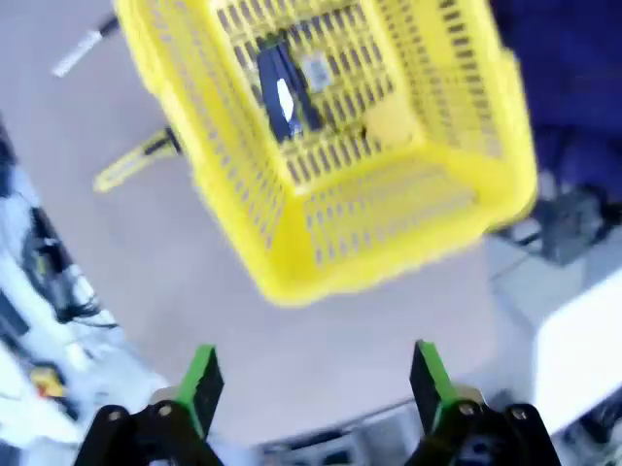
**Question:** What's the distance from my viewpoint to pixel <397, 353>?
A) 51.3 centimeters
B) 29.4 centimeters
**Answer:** A)

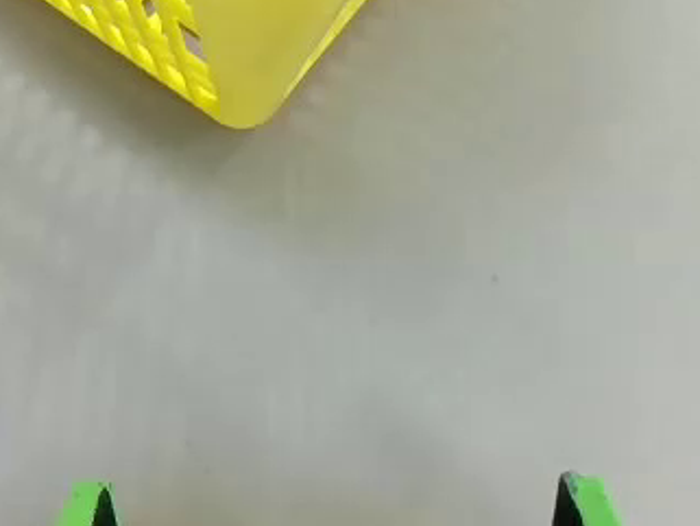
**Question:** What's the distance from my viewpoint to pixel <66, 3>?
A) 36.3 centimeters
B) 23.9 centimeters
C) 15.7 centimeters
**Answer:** B)

